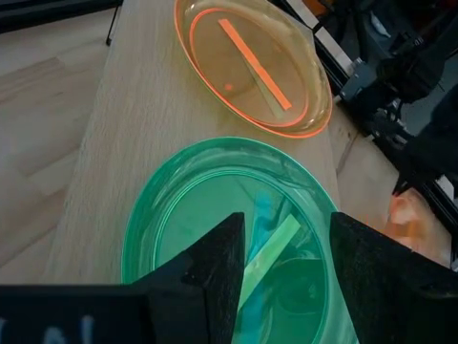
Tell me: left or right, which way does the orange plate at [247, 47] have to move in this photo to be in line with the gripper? Right
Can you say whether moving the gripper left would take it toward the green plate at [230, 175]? Yes
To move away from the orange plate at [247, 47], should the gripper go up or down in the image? Down
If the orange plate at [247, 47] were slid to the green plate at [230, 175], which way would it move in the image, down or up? Down
